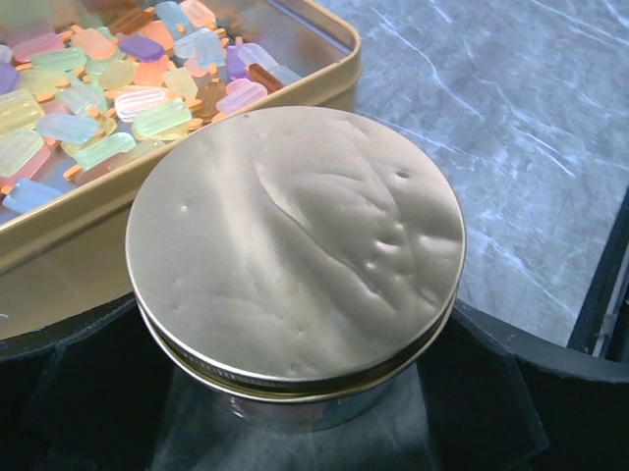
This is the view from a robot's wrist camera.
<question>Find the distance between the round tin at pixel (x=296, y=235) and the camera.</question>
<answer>Close to 8.8 centimeters.</answer>
